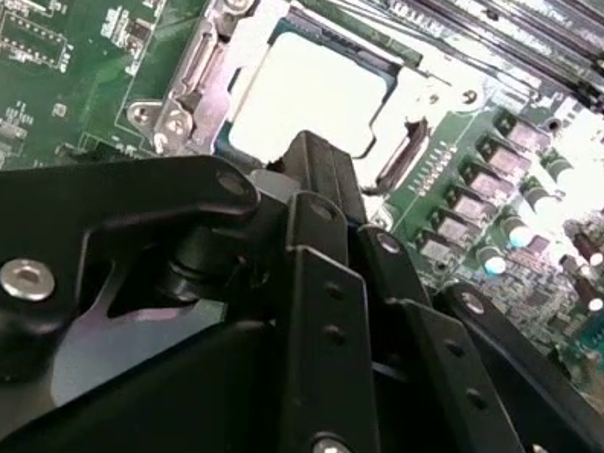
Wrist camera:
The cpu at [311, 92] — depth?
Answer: 19.1cm
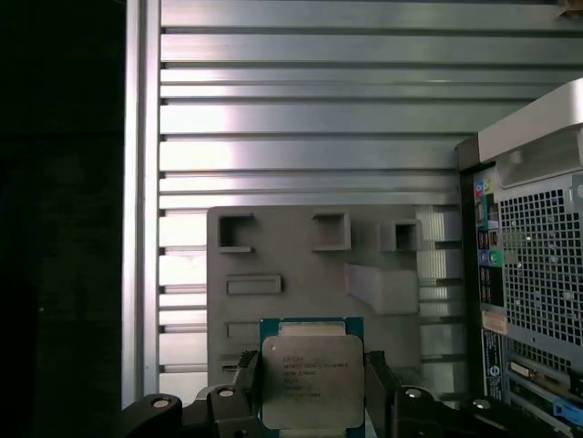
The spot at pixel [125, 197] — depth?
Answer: 37.4cm
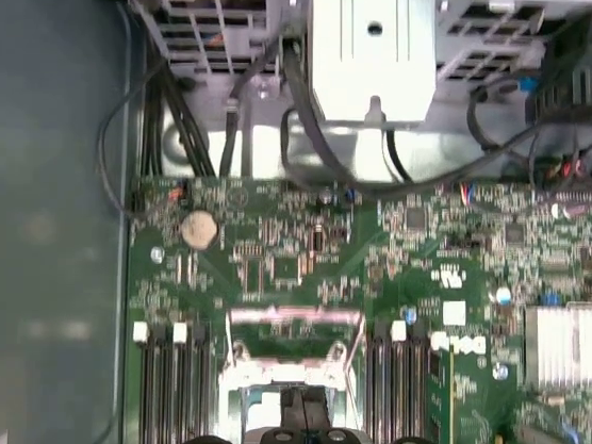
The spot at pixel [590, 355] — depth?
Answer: 23.9cm
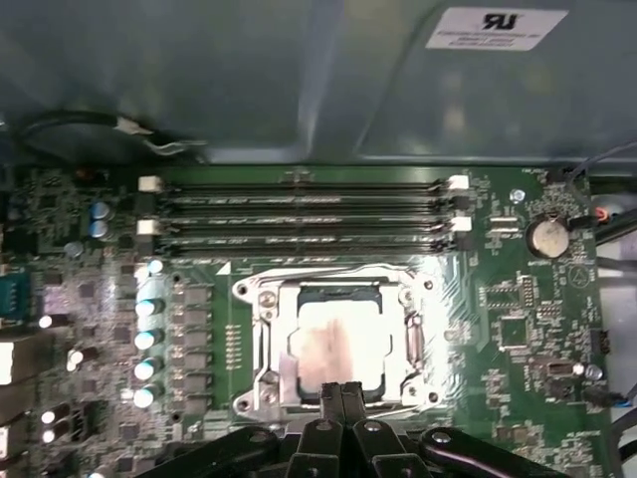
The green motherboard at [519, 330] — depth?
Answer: 20.7cm
